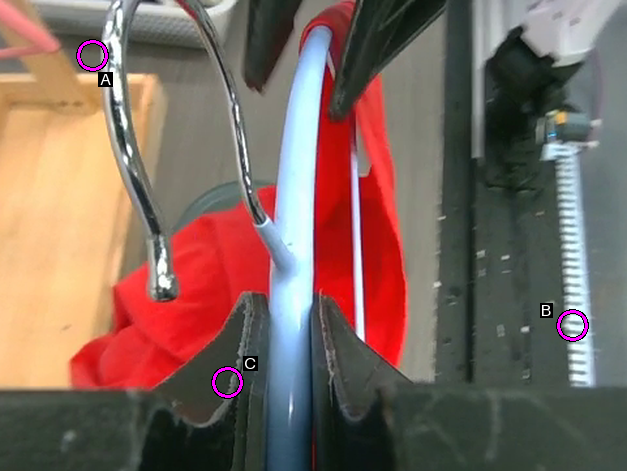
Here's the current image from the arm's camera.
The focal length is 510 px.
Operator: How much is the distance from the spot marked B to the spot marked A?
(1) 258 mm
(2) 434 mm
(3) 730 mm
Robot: 3
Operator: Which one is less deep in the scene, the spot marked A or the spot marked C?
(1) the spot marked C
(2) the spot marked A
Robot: 1
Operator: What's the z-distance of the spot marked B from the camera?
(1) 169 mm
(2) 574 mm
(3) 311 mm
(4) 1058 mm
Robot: 2
